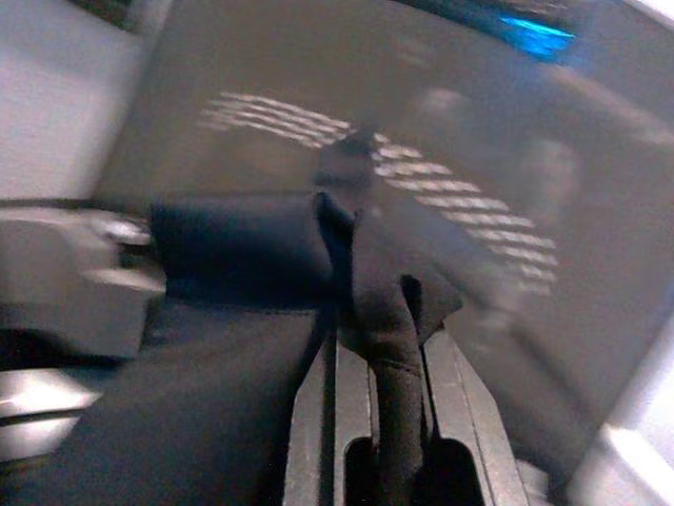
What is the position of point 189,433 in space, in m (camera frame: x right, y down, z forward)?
(-0.034, 0.042, 0.096)

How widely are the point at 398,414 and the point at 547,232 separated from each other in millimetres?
220

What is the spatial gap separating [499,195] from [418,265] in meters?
0.183

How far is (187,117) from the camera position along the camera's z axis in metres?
0.318

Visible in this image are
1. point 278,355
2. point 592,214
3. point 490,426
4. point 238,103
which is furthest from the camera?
point 238,103

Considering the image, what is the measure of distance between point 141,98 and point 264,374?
299 mm

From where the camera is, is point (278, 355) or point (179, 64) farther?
point (179, 64)

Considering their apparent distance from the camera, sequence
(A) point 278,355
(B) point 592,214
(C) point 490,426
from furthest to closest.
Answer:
1. (B) point 592,214
2. (A) point 278,355
3. (C) point 490,426

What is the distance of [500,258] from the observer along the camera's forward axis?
0.884 ft

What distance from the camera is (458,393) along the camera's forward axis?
75 mm

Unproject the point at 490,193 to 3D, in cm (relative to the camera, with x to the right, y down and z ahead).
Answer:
(9.6, -3.4, 26.5)

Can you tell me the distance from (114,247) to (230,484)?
23.1cm

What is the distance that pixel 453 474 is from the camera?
6.9 cm

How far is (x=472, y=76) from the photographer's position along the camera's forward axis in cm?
25.7

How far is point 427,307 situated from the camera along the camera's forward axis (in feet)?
0.304

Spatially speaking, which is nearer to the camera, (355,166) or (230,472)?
(230,472)

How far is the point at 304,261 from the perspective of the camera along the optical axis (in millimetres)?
111

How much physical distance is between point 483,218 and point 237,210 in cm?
19.1

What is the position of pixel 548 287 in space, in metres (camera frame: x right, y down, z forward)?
(0.130, 0.024, 0.261)

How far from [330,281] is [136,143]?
0.920ft

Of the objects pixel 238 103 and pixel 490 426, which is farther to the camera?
pixel 238 103

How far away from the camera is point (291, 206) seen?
0.117 metres

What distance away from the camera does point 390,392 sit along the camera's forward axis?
0.077 m
